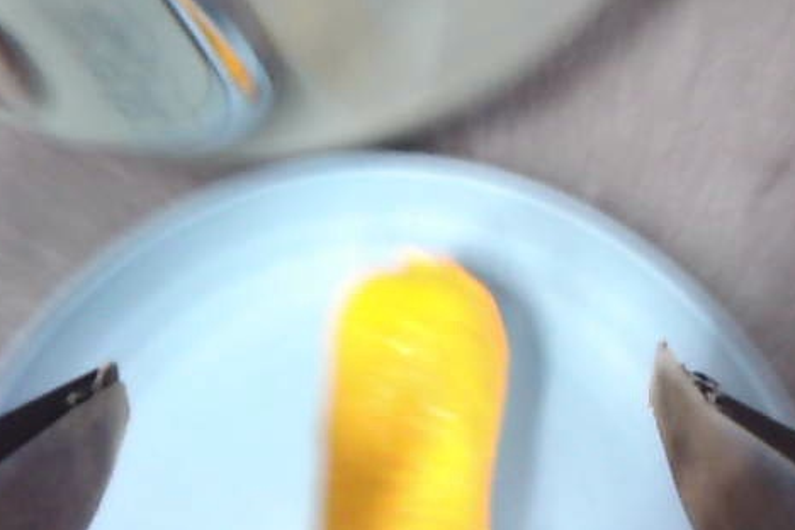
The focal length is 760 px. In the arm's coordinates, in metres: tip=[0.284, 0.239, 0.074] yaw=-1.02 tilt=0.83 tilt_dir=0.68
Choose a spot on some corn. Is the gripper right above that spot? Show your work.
Corn: pixel (415, 427)
Going straight down, the gripper lands at: (416, 430)
Error right in the image ≈ -0.001 m
Error up in the image ≈ 0.001 m
Image right, in the arm's axes = (cos(yaw), sin(yaw)) = (cos(-1.02), sin(-1.02)) = (0.523, -0.852)
Image up, in the arm's axes = (-sin(yaw), cos(yaw)) = (0.852, 0.523)
Move = error right * image right + error up * image up = -0.001 * (0.523, -0.852) + 0.001 * (0.852, 0.523) = (0.000, 0.001) m
Goal = tip + move = (0.284, 0.239) + (0.000, 0.001) = (0.284, 0.240) m
Length of the move = sqrt(0.000^2 + 0.001^2) = 0.001 m
Lined up (within 0.02 m)? 0.001 < 0.02, so yes
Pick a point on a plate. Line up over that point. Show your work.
Plate: pixel (197, 343)
Going straight down, the gripper lands at: (416, 430)
Error right in the image ≈ -0.063 m
Error up in the image ≈ 0.029 m
Image right, in the arm's axes = (cos(yaw), sin(yaw)) = (cos(-1.02), sin(-1.02)) = (0.523, -0.852)
Image up, in the arm's axes = (-sin(yaw), cos(yaw)) = (0.852, 0.523)
Move = error right * image right + error up * image up = -0.063 * (0.523, -0.852) + 0.029 * (0.852, 0.523) = (-0.008, 0.069) m
Goal = tip + move = (0.284, 0.239) + (-0.008, 0.069) = (0.276, 0.308) m
Length of the move = sqrt((-0.008)^2 + 0.069^2) = 0.069 m
Lined up before moving (within 0.02 m)? 0.069 >= 0.02, so no
